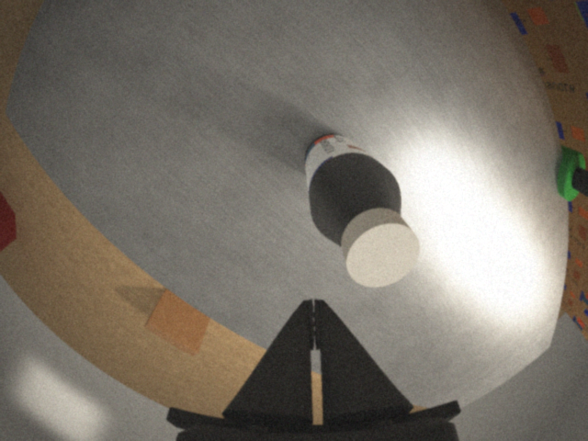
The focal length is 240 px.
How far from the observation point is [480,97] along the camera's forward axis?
0.185m

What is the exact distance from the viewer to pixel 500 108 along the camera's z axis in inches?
7.38

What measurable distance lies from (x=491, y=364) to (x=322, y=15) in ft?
3.181

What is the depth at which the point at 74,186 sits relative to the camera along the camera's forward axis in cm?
24.0

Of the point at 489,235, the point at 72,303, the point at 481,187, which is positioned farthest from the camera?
the point at 72,303

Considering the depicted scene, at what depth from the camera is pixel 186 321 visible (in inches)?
51.01

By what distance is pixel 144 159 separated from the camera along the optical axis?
22.8 centimetres

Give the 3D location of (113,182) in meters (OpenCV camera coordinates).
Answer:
(-0.228, -0.048, 0.240)

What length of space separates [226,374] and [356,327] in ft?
6.958

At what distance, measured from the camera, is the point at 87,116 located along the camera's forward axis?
198 millimetres

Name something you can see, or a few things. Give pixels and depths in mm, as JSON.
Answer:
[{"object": "bottle", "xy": [351, 194], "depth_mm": 104}]

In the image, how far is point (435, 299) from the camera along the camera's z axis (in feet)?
1.055

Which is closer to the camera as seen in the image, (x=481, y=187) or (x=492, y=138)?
(x=492, y=138)

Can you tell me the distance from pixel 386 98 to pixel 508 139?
182mm

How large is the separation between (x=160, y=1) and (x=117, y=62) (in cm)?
8.3

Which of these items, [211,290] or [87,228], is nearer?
[211,290]

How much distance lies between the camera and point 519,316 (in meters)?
0.376

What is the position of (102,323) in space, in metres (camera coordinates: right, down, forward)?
(-1.888, 1.019, 1.670)
